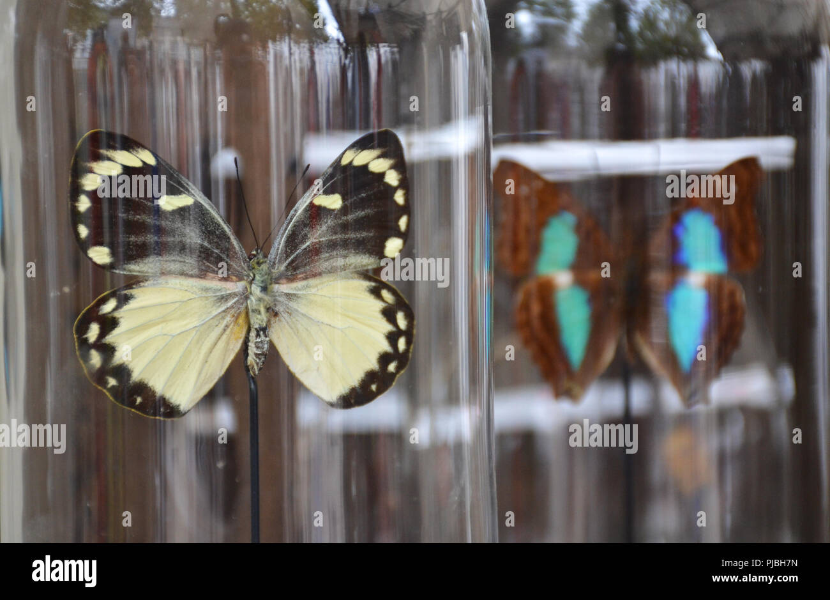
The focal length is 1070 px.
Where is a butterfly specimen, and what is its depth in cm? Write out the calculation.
Location: (238, 287)
Edge pixels: (82, 249), (403, 296)
Size in the image = sqrt((403 - 82)^2 + (296 - 249)^2) = 324 px
Real size ≈ 6.1 cm
Depth = focal length * real size / size in the image = 1070 * 6.1 / 324 = 20.1 cm
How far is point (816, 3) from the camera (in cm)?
21.6
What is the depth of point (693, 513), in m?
0.219
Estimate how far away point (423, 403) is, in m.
0.210
